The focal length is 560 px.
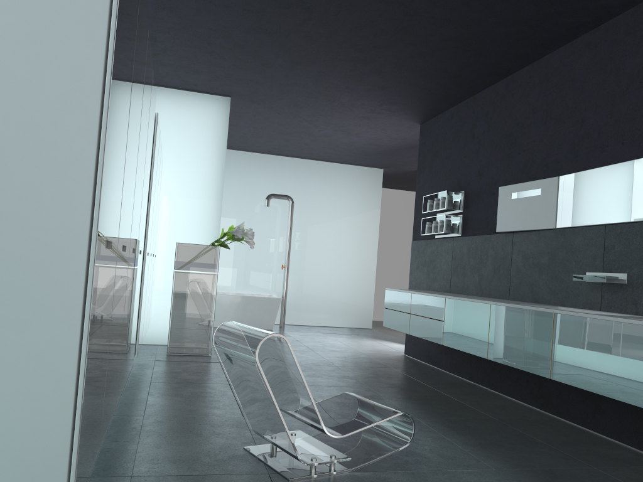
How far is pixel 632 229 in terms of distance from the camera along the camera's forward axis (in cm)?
471

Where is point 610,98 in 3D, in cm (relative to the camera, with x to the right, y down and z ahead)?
(265, -142, 510)

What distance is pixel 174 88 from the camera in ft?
26.9

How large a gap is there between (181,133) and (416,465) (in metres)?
6.15

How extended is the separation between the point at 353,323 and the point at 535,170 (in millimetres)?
7425

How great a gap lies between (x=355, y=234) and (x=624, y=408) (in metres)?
8.63

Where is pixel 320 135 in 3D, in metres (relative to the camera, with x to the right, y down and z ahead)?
(-0.02, -2.20, 10.43)

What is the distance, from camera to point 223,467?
11.2 feet

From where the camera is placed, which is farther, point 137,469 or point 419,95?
point 419,95

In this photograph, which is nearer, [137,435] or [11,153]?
[11,153]

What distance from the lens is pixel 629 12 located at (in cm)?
497

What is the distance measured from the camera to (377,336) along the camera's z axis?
11.5 m

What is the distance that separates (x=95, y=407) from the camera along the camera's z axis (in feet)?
7.16

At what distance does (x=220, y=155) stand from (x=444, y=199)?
3376 mm

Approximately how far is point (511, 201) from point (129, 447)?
4707mm

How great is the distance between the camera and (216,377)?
6.14m

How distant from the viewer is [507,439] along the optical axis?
454cm

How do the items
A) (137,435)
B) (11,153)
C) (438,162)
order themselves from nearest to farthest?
(11,153) → (137,435) → (438,162)

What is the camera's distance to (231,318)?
11001 millimetres

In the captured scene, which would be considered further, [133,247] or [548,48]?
[548,48]

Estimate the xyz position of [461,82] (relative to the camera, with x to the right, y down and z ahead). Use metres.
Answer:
(1.79, -2.18, 7.09)

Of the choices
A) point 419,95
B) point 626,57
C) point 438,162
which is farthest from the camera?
point 438,162

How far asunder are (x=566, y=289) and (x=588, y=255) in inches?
17.0
